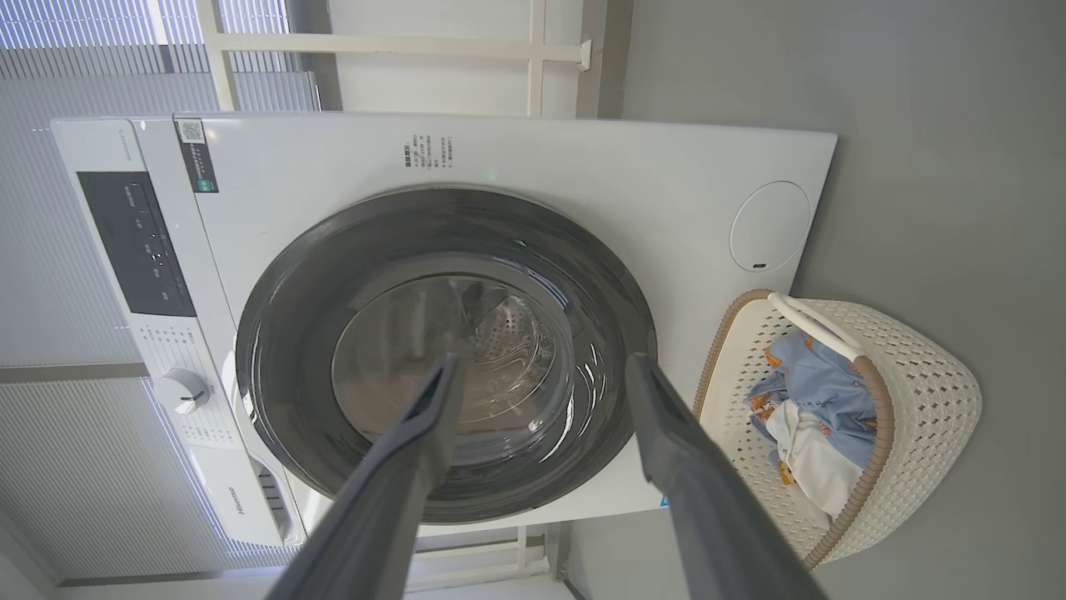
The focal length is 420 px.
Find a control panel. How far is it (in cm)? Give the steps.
Pixel: (132, 242)
Edges: (111, 171), (160, 315)
Size in pixels = √((160 − 111)² + (315 − 171)²) = 152 px
Actual size ≈ 14.2 cm
Distance = focal length × actual size / size in pixels = 420 × 14.2 / 152 = 39.2 cm
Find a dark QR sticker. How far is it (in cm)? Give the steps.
Pixel: (196, 154)
Edges: (186, 117), (207, 193)
Size in pixels = √((207 − 186)² + (193 − 117)²) = 79 px
Actual size ≈ 6.5 cm
Distance = focal length × actual size / size in pixels = 420 × 6.5 / 79 = 34.6 cm
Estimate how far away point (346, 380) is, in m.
0.491
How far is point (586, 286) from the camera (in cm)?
42.7
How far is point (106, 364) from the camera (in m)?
1.124
